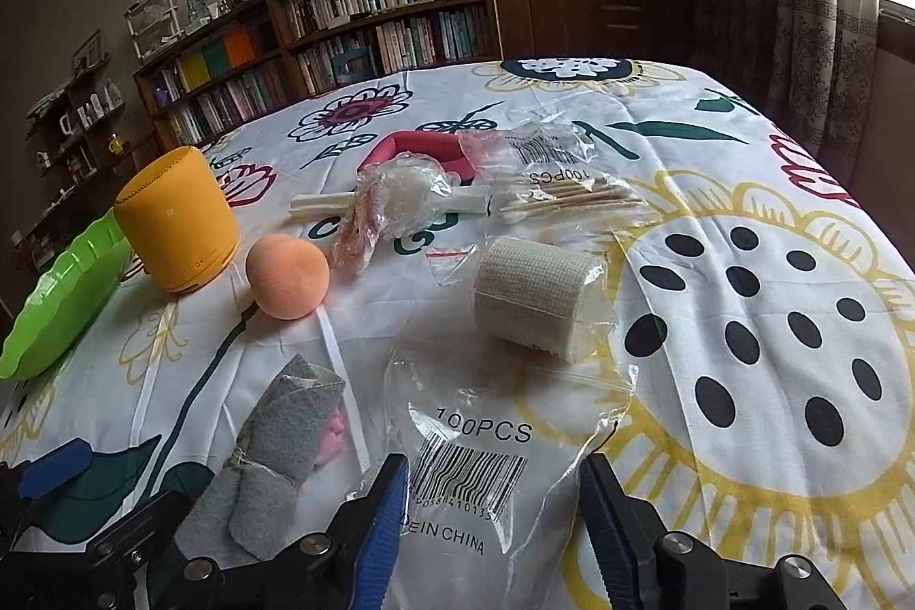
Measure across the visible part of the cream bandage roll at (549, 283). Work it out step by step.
Physical span ≈ 3.4 cm
Edges: (528, 346), (562, 249)
Span in the image = √((562 - 528)² + (346 - 249)²) = 103 px
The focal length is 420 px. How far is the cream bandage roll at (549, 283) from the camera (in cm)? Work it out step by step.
Depth = focal length · physical span / span in the image = 420 · 3.4 / 103 = 13.9 cm
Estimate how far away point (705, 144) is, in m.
0.254
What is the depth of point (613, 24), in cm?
126.7
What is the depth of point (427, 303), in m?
0.179
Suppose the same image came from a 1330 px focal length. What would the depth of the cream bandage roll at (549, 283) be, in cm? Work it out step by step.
Depth = focal length · physical span / span in the image = 1330 · 3.4 / 103 = 43.9 cm
